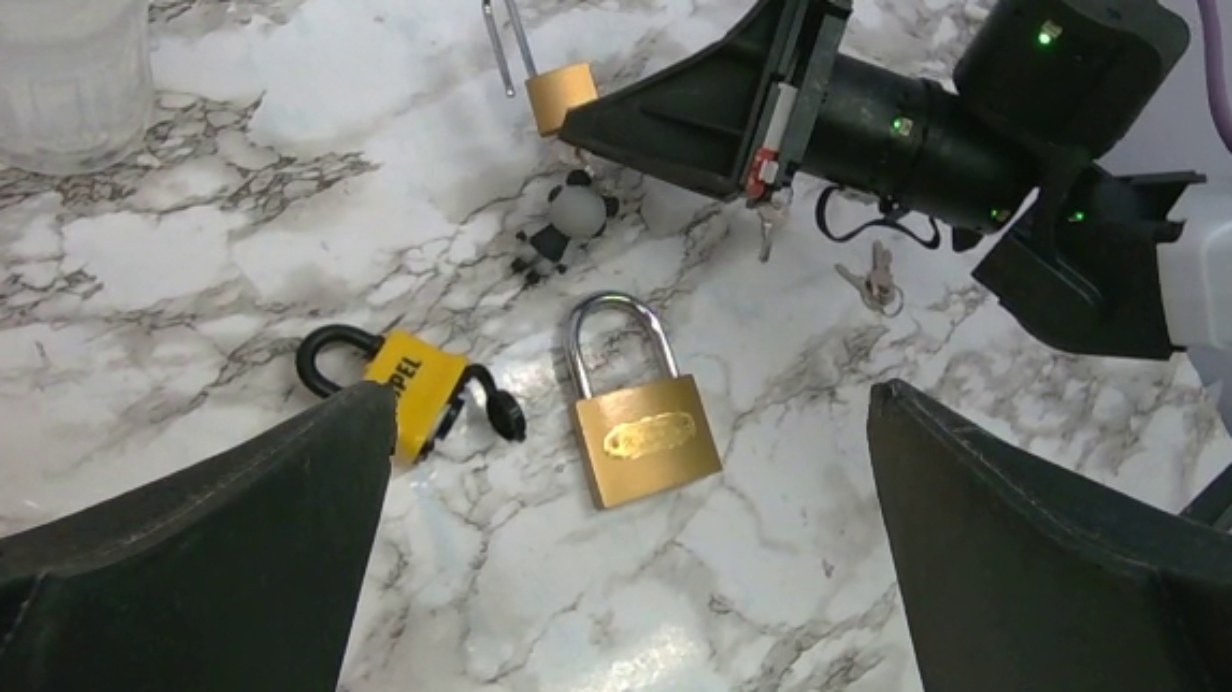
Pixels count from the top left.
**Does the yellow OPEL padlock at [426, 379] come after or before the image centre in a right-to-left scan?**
after

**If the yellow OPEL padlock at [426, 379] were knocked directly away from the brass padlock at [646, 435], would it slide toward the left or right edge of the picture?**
left

